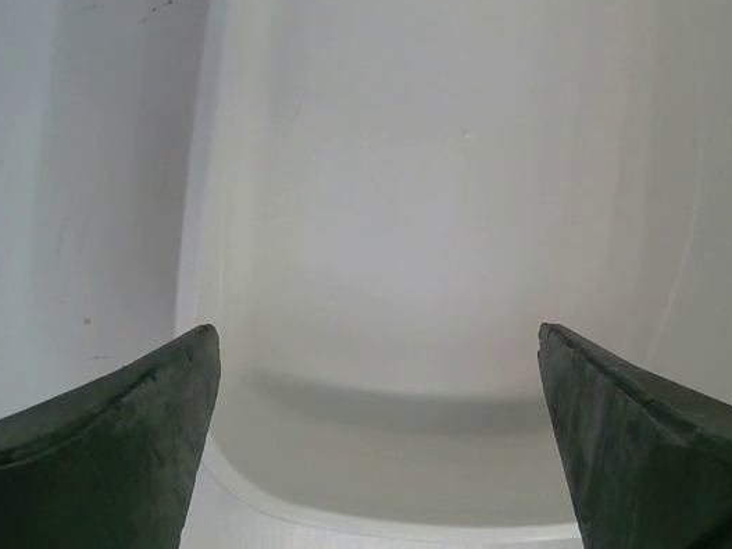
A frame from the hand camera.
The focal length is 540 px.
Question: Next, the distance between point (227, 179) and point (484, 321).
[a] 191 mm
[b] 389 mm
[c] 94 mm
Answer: [a] 191 mm

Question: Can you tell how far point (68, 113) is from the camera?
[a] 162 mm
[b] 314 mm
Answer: [b] 314 mm

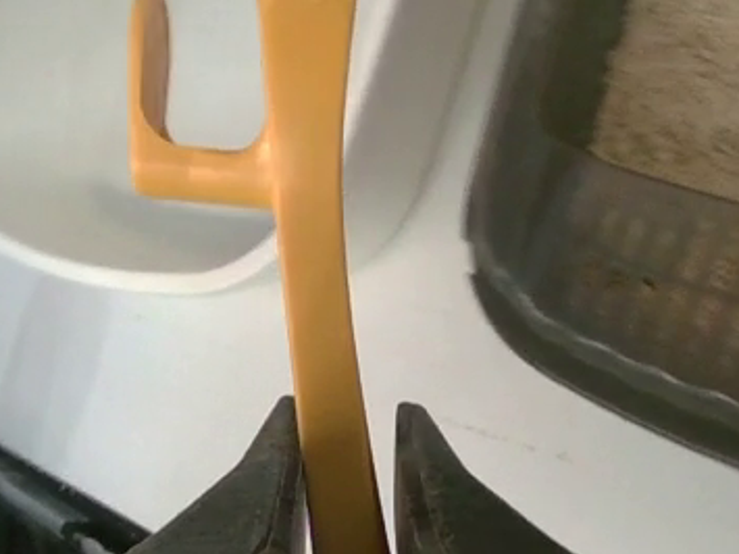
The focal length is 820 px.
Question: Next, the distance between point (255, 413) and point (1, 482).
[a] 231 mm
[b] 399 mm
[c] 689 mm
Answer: [a] 231 mm

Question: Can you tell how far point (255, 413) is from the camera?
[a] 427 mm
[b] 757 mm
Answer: [a] 427 mm

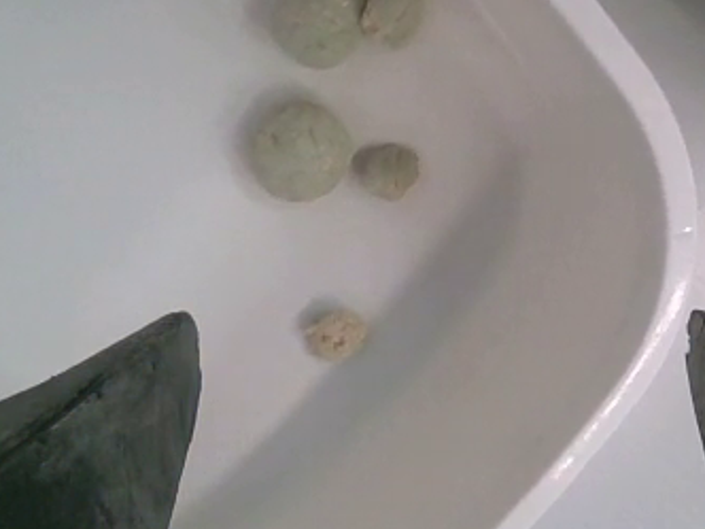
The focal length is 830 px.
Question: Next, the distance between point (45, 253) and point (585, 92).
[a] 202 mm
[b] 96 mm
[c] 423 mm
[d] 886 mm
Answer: [a] 202 mm

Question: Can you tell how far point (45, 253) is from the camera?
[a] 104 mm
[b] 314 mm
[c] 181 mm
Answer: [b] 314 mm

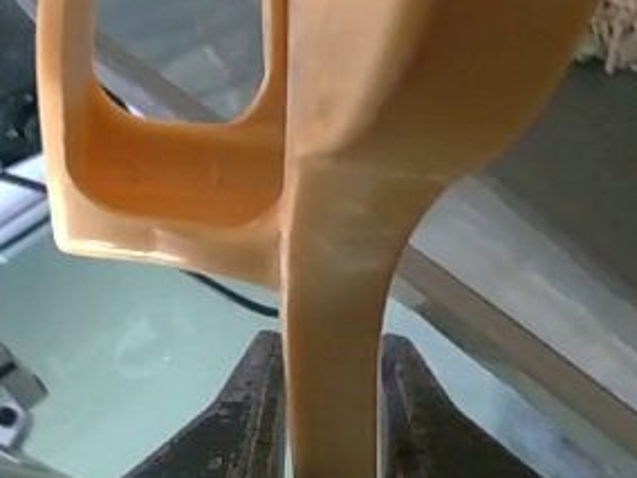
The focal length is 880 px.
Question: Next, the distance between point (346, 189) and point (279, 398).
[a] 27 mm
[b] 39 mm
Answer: [b] 39 mm

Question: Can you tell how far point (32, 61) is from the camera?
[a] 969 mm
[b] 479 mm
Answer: [b] 479 mm

